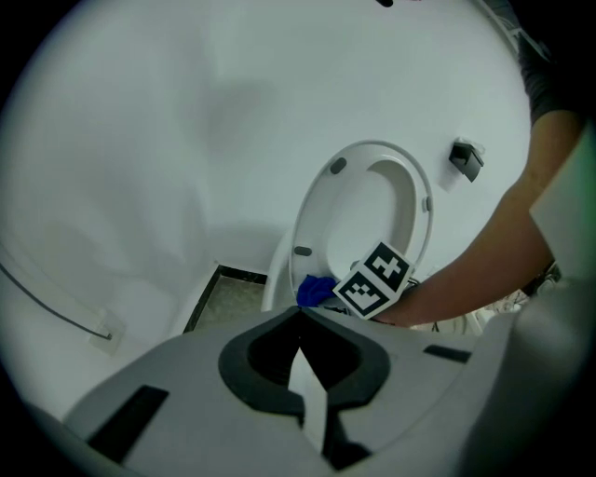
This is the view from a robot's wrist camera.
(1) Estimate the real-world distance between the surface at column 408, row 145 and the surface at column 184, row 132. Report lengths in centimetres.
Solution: Roughly 81.1 centimeters.
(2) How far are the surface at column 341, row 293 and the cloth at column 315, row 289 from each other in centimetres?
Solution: Roughly 11.8 centimeters.
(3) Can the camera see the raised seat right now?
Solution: Yep.
